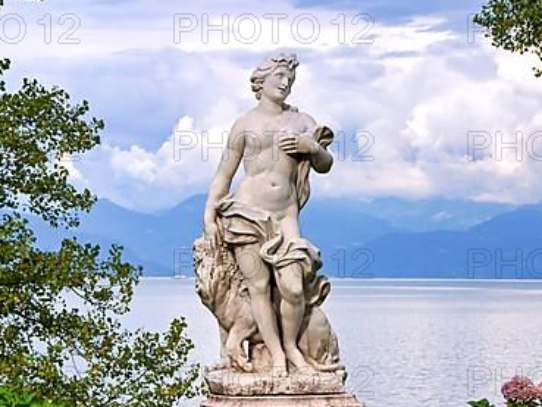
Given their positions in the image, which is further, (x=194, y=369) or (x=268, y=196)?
(x=194, y=369)

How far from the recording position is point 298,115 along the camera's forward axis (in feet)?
27.3

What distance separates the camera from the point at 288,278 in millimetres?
7981

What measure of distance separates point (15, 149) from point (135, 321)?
46555mm

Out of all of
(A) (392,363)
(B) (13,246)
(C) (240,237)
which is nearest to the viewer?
(C) (240,237)

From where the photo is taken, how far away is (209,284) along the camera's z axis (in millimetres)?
8199

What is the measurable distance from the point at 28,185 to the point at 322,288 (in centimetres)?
426

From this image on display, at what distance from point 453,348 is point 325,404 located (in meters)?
40.5

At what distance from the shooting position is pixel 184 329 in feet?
41.7

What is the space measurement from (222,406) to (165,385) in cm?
428

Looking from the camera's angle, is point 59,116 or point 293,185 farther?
point 59,116

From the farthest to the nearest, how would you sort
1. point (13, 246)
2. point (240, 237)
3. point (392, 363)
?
point (392, 363), point (13, 246), point (240, 237)

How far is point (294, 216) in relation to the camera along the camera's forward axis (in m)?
8.20

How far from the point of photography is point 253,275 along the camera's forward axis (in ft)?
26.6

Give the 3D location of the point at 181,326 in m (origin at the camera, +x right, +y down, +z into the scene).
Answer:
(-0.85, 1.18, 12.29)

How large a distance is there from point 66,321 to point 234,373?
13.4 feet

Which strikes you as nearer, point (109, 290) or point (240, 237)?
point (240, 237)

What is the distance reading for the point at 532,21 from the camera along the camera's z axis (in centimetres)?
1399

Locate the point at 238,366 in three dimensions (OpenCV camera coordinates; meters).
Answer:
(-0.20, 1.03, 8.10)

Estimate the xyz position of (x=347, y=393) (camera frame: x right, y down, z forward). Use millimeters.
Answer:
(475, 1177, 7965)

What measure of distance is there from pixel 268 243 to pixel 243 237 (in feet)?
0.56

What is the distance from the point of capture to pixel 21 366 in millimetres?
11065

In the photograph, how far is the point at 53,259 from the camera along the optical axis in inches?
456
